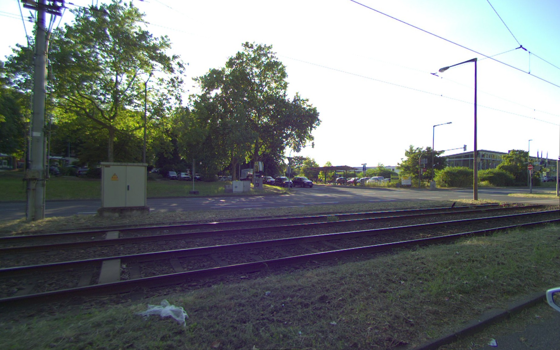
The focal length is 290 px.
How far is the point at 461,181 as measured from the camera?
2142 inches

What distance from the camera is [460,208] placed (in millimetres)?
13985

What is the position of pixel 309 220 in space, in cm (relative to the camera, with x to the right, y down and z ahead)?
(102, 157, 1093)

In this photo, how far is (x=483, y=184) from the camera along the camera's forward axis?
55614 mm

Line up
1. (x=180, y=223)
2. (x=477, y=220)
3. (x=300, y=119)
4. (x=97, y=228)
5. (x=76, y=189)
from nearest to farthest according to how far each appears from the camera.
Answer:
(x=97, y=228), (x=180, y=223), (x=477, y=220), (x=76, y=189), (x=300, y=119)

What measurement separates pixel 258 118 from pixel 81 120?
2375 cm

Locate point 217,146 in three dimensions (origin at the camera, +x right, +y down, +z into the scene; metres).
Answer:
(-9.14, -4.18, 40.70)

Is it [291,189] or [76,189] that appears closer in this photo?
[76,189]

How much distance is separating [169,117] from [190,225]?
2179cm

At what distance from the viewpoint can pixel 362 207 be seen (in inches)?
552

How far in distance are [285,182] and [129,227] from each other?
37.3 m

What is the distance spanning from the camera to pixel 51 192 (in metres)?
23.1

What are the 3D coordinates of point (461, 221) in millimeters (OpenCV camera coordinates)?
(6657, 1572, 10637)

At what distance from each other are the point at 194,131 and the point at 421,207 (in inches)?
901

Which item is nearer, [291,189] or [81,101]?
[81,101]

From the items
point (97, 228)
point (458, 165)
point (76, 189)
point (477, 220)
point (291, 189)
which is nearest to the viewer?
point (97, 228)

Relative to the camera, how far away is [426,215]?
12.0 metres

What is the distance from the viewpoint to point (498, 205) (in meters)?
17.4

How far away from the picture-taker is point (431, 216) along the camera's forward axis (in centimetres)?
1153

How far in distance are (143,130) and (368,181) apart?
3581 centimetres

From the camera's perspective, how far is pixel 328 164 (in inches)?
2213

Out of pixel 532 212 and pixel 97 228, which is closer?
pixel 97 228

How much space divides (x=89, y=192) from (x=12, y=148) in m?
39.6
